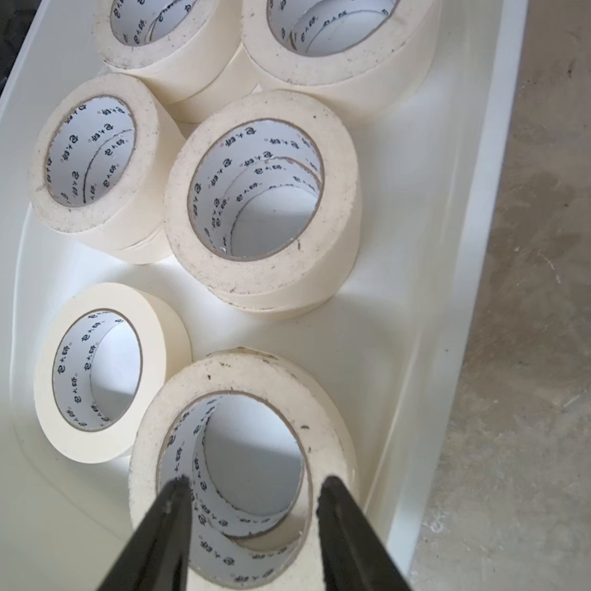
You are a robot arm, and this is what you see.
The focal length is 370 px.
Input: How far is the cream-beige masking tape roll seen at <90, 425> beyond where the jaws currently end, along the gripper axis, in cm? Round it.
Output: Around 13 cm to go.
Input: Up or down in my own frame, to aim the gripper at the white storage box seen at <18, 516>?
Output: In the gripper frame, the vertical direction toward the white storage box seen at <18, 516> is down.
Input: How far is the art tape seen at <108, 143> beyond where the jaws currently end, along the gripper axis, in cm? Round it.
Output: Around 26 cm to go.
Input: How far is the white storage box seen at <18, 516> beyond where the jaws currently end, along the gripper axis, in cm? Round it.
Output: Around 9 cm to go.
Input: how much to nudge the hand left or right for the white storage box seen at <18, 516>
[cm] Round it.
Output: Probably 16 cm to the left.
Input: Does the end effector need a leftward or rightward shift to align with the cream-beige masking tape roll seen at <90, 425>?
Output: Looks like left.
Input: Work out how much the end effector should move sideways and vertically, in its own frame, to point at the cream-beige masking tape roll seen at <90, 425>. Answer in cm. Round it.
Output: It's 11 cm to the left and 11 cm down.
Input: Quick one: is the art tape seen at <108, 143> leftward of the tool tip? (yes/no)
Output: yes
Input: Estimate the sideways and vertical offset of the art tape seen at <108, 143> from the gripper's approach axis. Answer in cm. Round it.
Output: The sideways and vertical offset from the gripper's axis to the art tape seen at <108, 143> is 12 cm to the left and 5 cm up.
